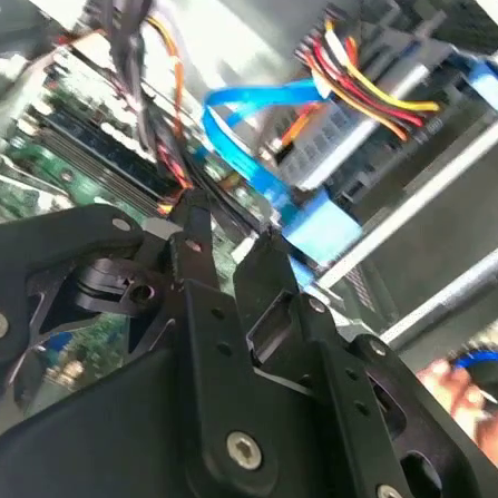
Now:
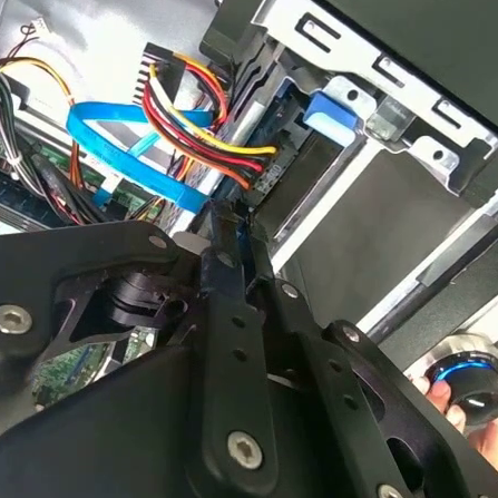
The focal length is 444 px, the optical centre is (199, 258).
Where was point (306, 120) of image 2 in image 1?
[471, 83]
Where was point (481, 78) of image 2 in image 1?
out of view
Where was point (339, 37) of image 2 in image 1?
out of view
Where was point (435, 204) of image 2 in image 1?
out of view
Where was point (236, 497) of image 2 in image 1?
on the gripper
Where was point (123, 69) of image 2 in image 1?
[224, 41]
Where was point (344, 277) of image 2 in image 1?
[422, 248]
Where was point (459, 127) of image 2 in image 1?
out of view
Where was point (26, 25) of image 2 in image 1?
out of view
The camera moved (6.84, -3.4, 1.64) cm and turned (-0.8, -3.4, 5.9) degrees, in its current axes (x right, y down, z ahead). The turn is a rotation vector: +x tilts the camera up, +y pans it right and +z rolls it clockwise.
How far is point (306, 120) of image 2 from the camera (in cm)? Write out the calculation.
In image 1: (471, 83)
Lens distortion: small
Without the rotation = (471, 83) rotated by (0.8, 3.4, -5.9) degrees = (489, 39)
Disparity in x = 489 - 306 = 183 px
Pixels from centre = 489 - 199 = 290 px
Depth = (focal length * move right - pixels from centre * move ahead) / disparity = (444 * 6.84 - 290 * 1.64) / 183 = (3036.96 - 475.6) / 183 = 2561.36 / 183 = 14.0 cm
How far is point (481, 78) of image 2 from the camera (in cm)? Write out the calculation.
In image 1: out of view, so can't triangulate
Depth: about 11.7 cm
